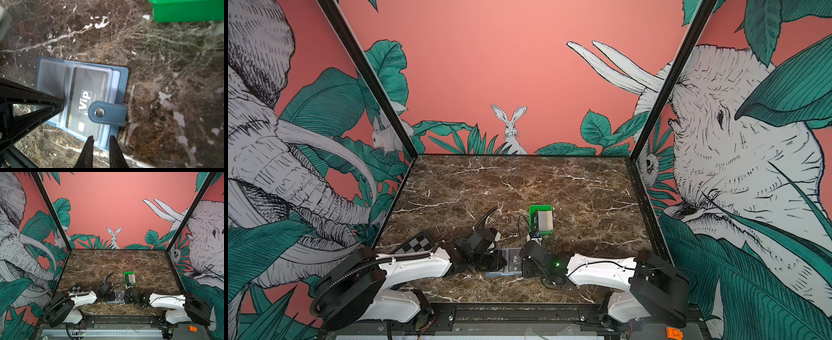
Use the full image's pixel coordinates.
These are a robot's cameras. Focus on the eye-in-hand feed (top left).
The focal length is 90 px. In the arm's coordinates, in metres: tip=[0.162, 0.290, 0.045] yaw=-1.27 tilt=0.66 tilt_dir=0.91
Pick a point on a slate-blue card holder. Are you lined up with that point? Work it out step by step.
Slate-blue card holder: pixel (122, 81)
Where the gripper would land if lowered straight down: (108, 131)
Offset right in the picture ≈ 0.020 m
Offset up in the picture ≈ 0.058 m
Picture right, in the arm's axes = (cos(yaw), sin(yaw)) = (cos(-1.27), sin(-1.27)) = (0.296, -0.955)
Picture up, in the arm's axes = (-sin(yaw), cos(yaw)) = (0.955, 0.296)
Move = offset right * picture right + offset up * picture up = 0.020 * (0.296, -0.955) + 0.058 * (0.955, 0.296) = (0.061, -0.002) m
New position = tip + move = (0.162, 0.290) + (0.061, -0.002) = (0.223, 0.288) m
Length of the move = sqrt(0.061^2 + (-0.002)^2) = 0.061 m
Lined up (within 0.02 m)? 0.061 >= 0.02, so no
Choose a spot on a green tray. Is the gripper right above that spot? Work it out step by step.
Green tray: pixel (194, 12)
Where the gripper would land if lowered straight down: (108, 131)
Offset right in the picture ≈ 0.083 m
Offset up in the picture ≈ 0.108 m
Picture right, in the arm's axes = (cos(yaw), sin(yaw)) = (cos(-1.27), sin(-1.27)) = (0.296, -0.955)
Picture up, in the arm's axes = (-sin(yaw), cos(yaw)) = (0.955, 0.296)
Move = offset right * picture right + offset up * picture up = 0.083 * (0.296, -0.955) + 0.108 * (0.955, 0.296) = (0.128, -0.047) m
New position = tip + move = (0.162, 0.290) + (0.128, -0.047) = (0.290, 0.243) m
Length of the move = sqrt(0.128^2 + (-0.047)^2) = 0.136 m
Lined up (within 0.02 m)? 0.136 >= 0.02, so no
